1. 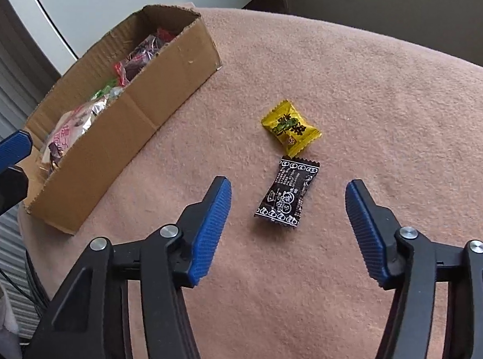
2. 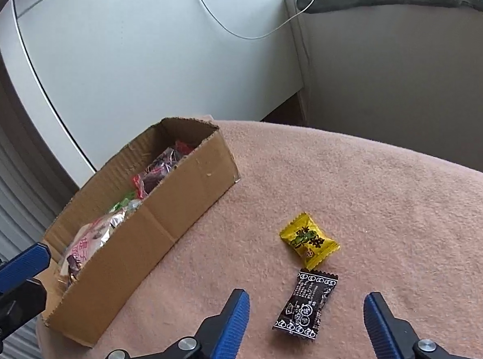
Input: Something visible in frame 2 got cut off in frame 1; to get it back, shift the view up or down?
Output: Up
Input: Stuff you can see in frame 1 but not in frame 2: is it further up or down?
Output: Down
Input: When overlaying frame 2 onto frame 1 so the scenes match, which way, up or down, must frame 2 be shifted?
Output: Up
